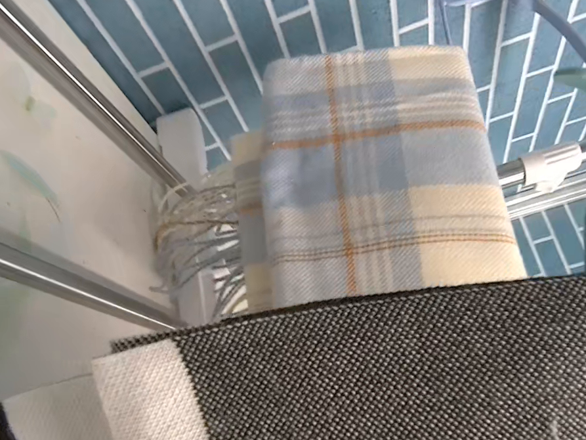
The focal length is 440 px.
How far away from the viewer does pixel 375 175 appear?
37.6 centimetres

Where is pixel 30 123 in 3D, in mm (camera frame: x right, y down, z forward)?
(-186, -60, 343)

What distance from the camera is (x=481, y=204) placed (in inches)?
13.71

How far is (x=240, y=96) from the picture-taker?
1.876 ft

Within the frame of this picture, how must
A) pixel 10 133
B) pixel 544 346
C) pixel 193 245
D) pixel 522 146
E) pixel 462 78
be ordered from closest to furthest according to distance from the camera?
pixel 544 346, pixel 10 133, pixel 462 78, pixel 193 245, pixel 522 146

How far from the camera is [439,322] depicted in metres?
0.143

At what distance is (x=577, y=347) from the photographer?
0.455 ft

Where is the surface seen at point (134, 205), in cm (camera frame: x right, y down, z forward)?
(-15.3, -0.8, 44.6)

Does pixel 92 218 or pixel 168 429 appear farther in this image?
pixel 92 218

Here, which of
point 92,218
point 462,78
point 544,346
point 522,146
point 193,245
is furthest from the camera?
point 522,146

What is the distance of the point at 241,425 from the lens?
0.485 ft

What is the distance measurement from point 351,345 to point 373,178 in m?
0.245

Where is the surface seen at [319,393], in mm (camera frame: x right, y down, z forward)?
(9, 57, 146)

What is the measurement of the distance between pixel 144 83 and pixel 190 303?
0.784 ft

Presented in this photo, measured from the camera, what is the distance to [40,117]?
35.7 centimetres

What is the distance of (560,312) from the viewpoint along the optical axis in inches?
5.53

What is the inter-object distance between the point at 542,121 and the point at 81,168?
25.46 inches

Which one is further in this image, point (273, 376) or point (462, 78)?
point (462, 78)

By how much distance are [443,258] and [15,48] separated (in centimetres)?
33.7

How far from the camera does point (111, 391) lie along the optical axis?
0.150 metres

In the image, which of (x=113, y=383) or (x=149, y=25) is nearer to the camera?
(x=113, y=383)

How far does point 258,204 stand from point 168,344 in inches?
11.09

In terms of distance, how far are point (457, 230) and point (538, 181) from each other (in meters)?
0.142
